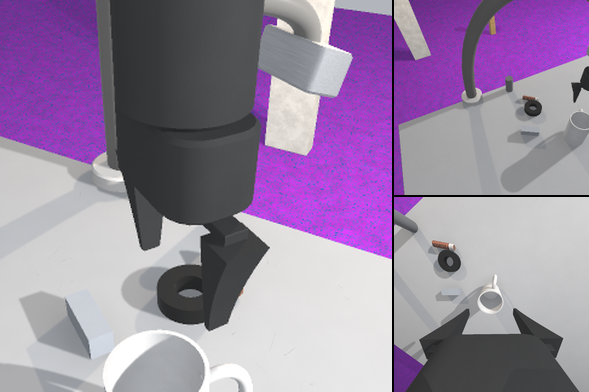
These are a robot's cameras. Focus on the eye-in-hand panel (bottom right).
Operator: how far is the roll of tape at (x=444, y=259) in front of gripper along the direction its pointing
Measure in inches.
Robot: Around 6 in forward.
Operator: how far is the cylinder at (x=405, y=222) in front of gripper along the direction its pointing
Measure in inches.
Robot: Around 5 in forward.
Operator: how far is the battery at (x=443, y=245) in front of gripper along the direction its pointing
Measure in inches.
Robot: Around 6 in forward.
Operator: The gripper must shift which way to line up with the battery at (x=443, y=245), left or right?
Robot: The battery at (x=443, y=245)? left.
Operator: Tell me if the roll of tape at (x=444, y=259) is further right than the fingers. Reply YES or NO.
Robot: NO.
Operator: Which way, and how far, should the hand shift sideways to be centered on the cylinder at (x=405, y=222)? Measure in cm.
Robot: 23 cm to the left, approximately.
